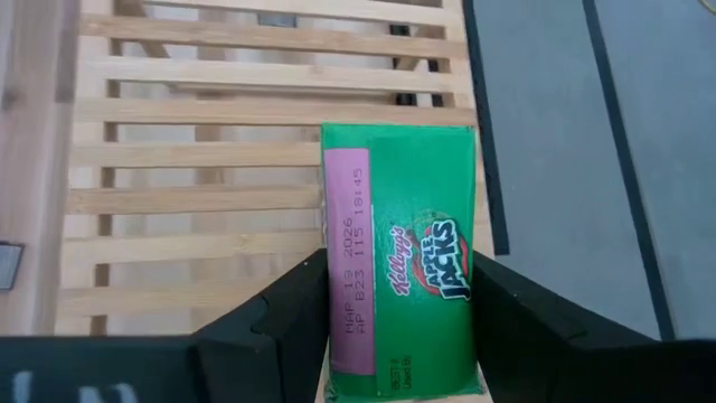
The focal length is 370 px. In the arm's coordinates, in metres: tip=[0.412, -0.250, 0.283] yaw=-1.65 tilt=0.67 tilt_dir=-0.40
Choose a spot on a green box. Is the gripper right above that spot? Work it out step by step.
Green box: at (397, 258)
Where the gripper would land: (397, 265)
Gap right in the image ≈ -0.006 m
Gap up in the image ≈ 0.000 m
Image right, in the arm's axes = (cos(yaw), sin(yaw)) = (cos(-1.65), sin(-1.65)) = (-0.079, -0.997)
Image up, in the arm's axes = (-sin(yaw), cos(yaw)) = (0.997, -0.079)
Move = gap right × image right + gap up × image up = -0.006 × (-0.079, -0.997) + 0.000 × (0.997, -0.079) = (0.000, 0.006) m
New position = tip + move = (0.412, -0.250) + (0.000, 0.006) = (0.412, -0.244) m
Length of the move = √(0.000² + 0.006²) = 0.006 m
Lined up (within 0.02 m)? 0.006 < 0.02, so yes
